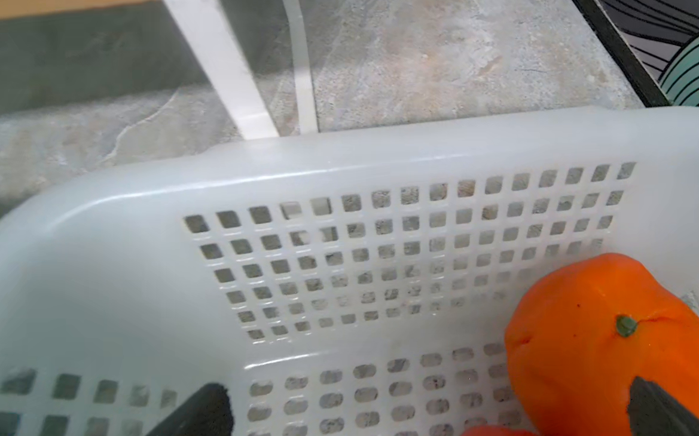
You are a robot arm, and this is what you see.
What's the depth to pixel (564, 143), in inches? 5.0 inches.
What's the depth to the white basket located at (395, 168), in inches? 5.2 inches.
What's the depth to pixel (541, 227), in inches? 6.1 inches.
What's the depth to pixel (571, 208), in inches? 5.8 inches.
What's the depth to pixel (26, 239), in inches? 5.2 inches.
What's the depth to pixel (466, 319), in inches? 7.7 inches.
